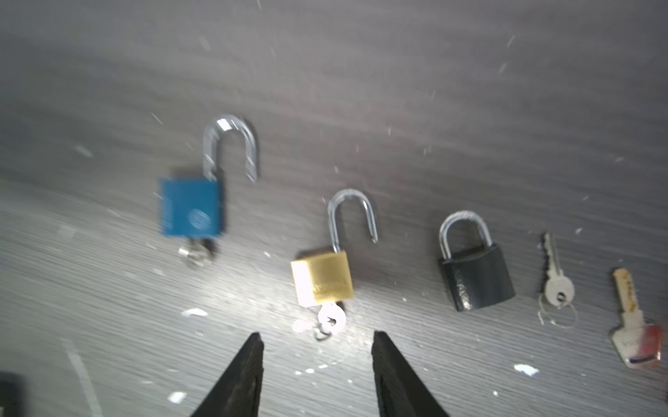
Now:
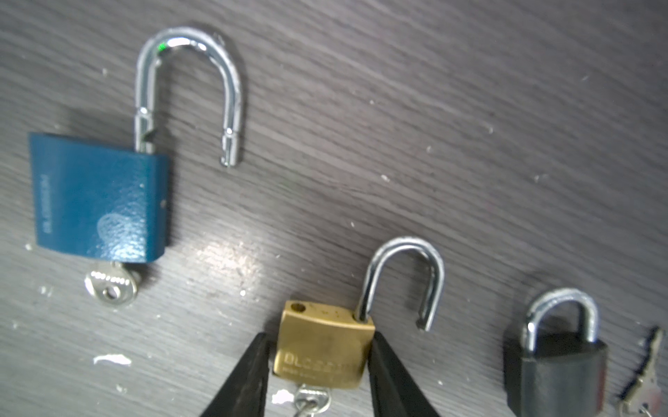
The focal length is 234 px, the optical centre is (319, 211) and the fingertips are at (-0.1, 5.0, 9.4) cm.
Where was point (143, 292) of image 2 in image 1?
[211, 263]
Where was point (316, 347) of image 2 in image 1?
[313, 275]
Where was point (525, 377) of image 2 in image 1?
[450, 276]
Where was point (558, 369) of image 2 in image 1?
[468, 265]
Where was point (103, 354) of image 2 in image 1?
[190, 309]
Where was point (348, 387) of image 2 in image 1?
[345, 297]
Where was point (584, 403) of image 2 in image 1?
[498, 290]
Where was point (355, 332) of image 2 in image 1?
[334, 259]
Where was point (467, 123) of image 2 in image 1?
[375, 131]
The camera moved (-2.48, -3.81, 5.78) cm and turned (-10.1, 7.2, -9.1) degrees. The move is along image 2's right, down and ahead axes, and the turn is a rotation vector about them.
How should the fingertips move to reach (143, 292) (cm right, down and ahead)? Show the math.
Match in image 1: (211, 263)
Lens distortion: small
Corrected for the turn = (211, 263) rotated by (10.1, -7.2, 9.1) degrees = (171, 202)
Parallax in y = 202 - 292 = -90 px
Pixels from centre = 202 - 211 = -9 px
Depth = (focal length · move down - pixels from centre · move ahead) / parallax = (234 · (-3.81) - (-9) · 5.78) / (-90) = (-891.54 - (-52.02)) / (-90) = -839.52 / (-90) = 9.3 cm
Right of the camera ≈ -7.0 cm
Down from the camera ≈ 3.0 cm
From the fingertips = (right, down, depth) - fingertips = (-7.0, 3.0, 9.3) - (-0.1, 5.0, 9.4) = (-6.9, -2.0, -0.1) cm
Would closing now pinch that exact spot? no
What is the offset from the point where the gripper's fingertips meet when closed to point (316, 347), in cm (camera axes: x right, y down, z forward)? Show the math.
Match in image 1: (313, 275)
Lens distortion: small
Corrected for the turn = (313, 275) rotated by (10.1, -7.2, 9.1) degrees = (277, 229)
Parallax in y = 229 - 347 = -118 px
Pixels from centre = 229 - 211 = 18 px
Depth = (focal length · move down - pixels from centre · move ahead) / parallax = (234 · (-3.81) - 18 · 5.78) / (-118) = (-891.54 - 104.04) / (-118) = -995.58 / (-118) = 8.4 cm
Right of the camera ≈ -0.1 cm
Down from the camera ≈ 4.6 cm
From the fingertips = (right, down, depth) - fingertips = (-0.1, 4.6, 8.4) - (-0.1, 5.0, 9.4) = (0.0, -0.4, -1.0) cm
Would closing now pinch that exact spot? yes
